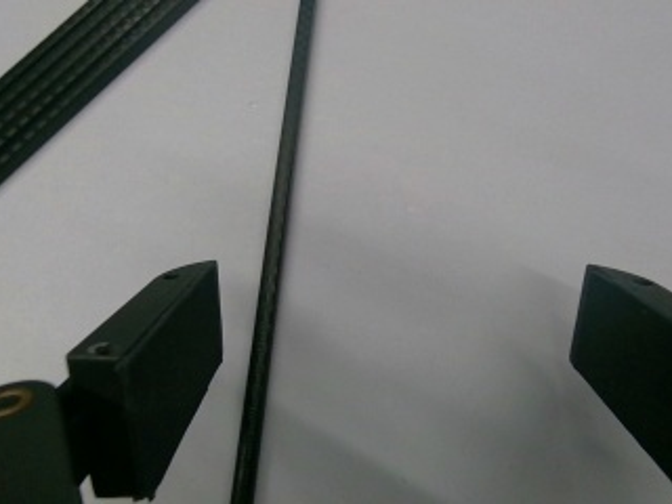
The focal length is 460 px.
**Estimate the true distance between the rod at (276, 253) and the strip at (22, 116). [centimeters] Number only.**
9.4

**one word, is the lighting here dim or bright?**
Dim

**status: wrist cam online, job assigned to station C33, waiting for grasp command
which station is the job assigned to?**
Station C33

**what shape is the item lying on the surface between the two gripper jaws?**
It's long, thin and straight.

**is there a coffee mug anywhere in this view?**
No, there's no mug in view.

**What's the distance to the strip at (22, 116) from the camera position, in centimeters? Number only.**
14.6

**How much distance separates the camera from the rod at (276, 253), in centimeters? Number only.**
12.9

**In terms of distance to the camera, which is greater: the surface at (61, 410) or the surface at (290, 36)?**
surface at (290, 36)

